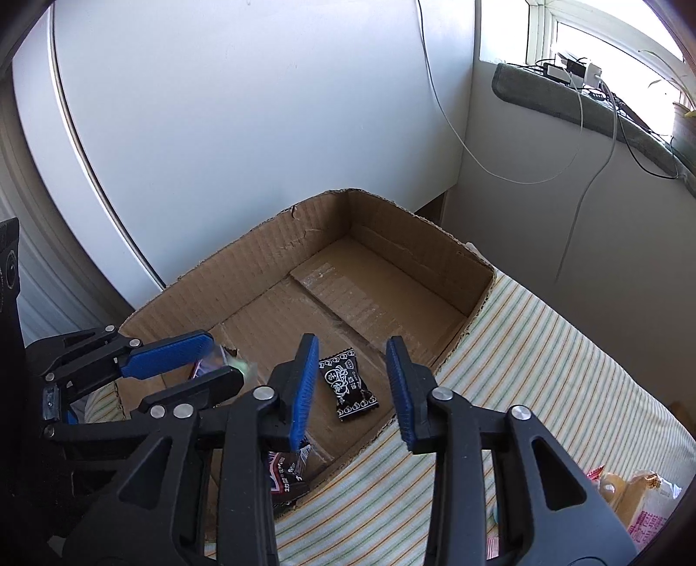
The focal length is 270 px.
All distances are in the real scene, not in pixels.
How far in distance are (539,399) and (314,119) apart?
34.4 centimetres

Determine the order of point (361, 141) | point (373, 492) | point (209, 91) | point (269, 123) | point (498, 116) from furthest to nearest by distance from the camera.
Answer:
point (498, 116) > point (361, 141) > point (269, 123) > point (209, 91) > point (373, 492)

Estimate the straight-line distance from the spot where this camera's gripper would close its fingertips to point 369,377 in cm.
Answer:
6.9

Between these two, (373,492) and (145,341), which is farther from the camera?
(145,341)

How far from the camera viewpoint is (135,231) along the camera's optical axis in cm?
18.3

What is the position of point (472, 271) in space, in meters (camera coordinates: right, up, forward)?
(0.091, 0.003, 0.185)

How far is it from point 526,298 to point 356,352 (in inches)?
6.85

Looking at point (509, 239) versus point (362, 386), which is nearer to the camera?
point (362, 386)

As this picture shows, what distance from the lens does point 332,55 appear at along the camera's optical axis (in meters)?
0.216

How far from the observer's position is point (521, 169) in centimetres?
43.2

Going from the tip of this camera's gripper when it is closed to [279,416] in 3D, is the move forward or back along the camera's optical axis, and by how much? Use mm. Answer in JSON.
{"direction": "back", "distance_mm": 57}

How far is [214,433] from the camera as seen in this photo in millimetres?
62

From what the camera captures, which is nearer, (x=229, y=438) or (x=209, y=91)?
(x=229, y=438)

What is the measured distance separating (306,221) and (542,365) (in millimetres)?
250

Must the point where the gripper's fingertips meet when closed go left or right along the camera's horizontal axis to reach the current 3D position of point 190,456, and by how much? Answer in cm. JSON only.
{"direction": "left", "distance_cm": 4.3}

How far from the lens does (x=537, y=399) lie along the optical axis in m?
0.159

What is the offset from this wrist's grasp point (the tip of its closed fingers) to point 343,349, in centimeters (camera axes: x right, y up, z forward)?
(-0.5, -1.9, 6.7)

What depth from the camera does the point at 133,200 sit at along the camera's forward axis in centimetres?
16.8

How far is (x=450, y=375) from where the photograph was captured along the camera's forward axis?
185 millimetres

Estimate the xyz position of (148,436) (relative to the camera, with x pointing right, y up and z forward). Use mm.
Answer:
(-57, -45, 49)

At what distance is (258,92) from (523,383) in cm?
34.1

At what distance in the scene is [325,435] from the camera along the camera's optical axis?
15.9cm

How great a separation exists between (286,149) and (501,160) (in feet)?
1.474

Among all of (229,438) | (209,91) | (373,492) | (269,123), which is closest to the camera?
(229,438)

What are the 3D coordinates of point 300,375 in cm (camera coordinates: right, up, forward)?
(-1.7, -3.5, 8.9)

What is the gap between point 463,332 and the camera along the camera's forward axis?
139 mm

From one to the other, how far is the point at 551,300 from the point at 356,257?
1.771 ft
